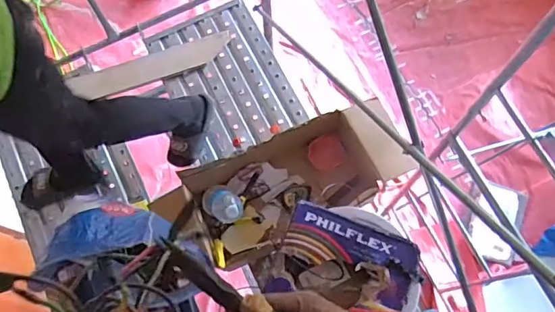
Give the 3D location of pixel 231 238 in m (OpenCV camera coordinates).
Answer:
(-0.131, 0.238, 1.402)

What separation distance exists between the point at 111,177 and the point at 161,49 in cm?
50.1

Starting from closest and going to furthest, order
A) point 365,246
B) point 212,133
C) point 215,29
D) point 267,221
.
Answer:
point 365,246
point 267,221
point 212,133
point 215,29

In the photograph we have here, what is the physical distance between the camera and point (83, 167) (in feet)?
5.00

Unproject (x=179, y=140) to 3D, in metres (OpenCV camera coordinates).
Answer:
(-0.307, -0.048, 1.533)

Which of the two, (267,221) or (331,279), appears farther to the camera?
(267,221)

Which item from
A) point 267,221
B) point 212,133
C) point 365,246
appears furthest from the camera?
point 212,133

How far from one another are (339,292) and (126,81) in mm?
1089

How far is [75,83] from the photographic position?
1661mm

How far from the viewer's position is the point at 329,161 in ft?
4.94

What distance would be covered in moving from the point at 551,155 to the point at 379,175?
657 mm

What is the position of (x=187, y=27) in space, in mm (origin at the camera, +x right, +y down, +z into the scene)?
(-330, -471, 1782)

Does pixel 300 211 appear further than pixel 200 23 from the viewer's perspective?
No

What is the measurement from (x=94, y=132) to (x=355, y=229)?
64.6 centimetres

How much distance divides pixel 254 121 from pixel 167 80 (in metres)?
0.36

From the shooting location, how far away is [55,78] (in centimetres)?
92.8

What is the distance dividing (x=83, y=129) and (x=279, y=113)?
68.4cm

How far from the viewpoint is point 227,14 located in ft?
5.90

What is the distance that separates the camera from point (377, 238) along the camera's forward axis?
100.3 cm

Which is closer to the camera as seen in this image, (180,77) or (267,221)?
(267,221)

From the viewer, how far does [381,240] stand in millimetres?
1000

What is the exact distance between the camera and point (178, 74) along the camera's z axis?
171.5 centimetres

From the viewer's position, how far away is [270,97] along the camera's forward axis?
1.66 m
